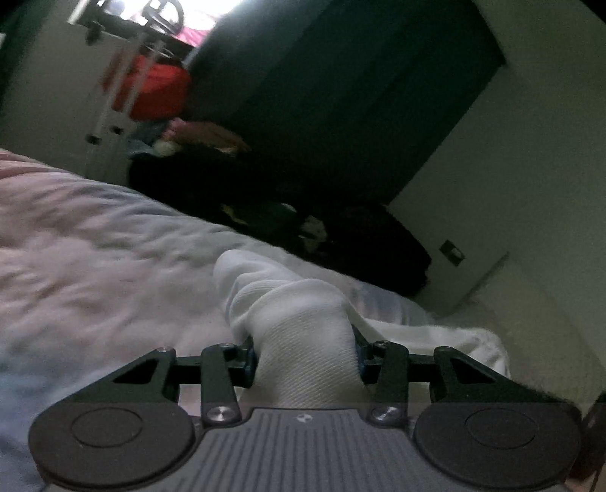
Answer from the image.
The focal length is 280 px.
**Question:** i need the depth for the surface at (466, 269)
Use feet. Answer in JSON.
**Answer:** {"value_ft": 4.8}

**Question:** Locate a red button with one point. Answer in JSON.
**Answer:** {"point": null}

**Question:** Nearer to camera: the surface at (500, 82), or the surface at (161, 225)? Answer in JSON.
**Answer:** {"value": "surface at (161, 225)"}

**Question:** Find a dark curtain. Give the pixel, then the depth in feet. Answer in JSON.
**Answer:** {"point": [322, 95], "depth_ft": 4.4}

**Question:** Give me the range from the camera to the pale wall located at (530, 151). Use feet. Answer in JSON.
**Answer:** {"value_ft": 4.0}

